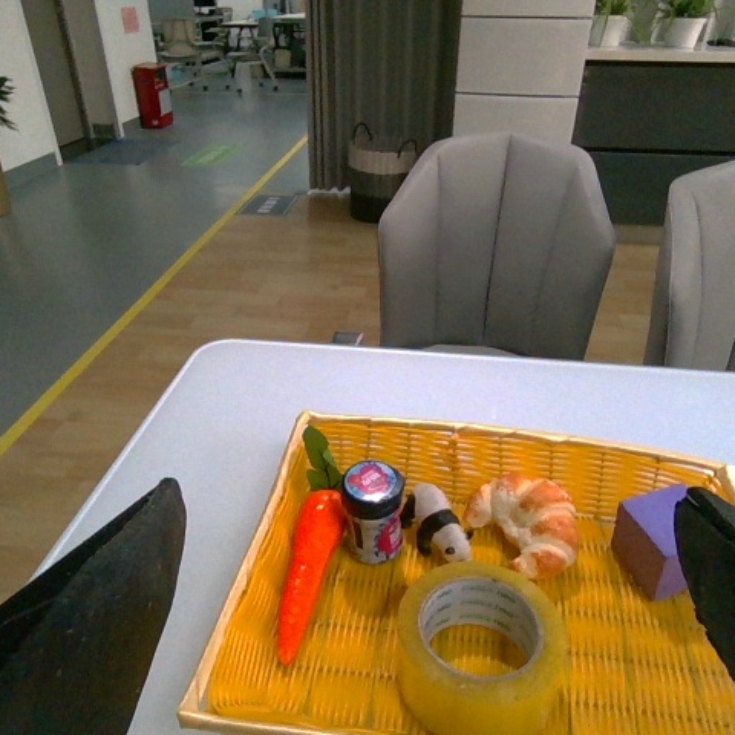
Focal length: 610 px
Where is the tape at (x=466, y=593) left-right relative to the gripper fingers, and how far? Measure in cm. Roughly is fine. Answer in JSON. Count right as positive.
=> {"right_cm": 6}
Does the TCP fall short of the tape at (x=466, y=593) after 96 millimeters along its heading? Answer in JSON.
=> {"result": true}
